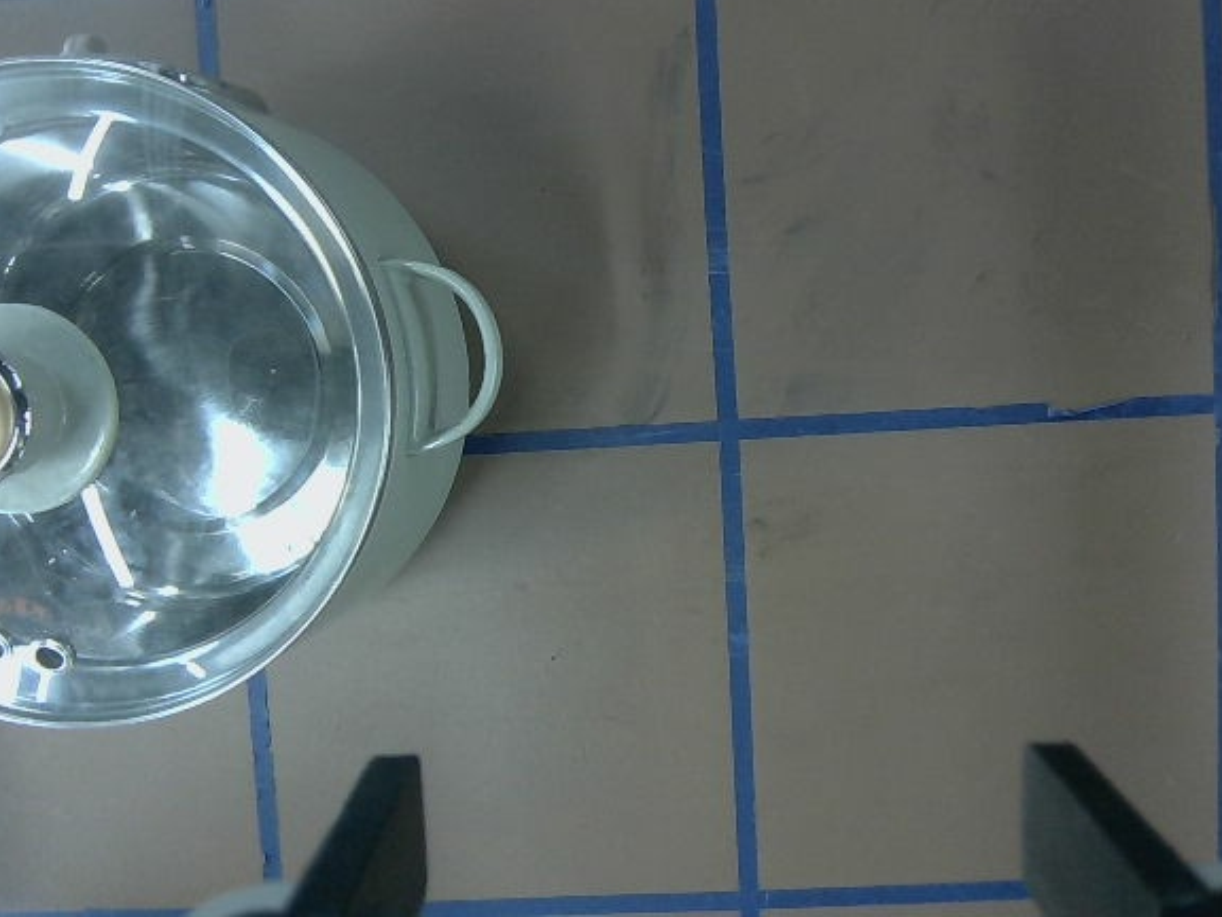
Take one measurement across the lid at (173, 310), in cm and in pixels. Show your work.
True size ≈ 22.9 cm
Opposite edges: (173, 81), (173, 710)
Apparent size = 710 − 81 = 629 px
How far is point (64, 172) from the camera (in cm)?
38.9
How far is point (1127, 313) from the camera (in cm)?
46.8
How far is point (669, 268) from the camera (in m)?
0.475
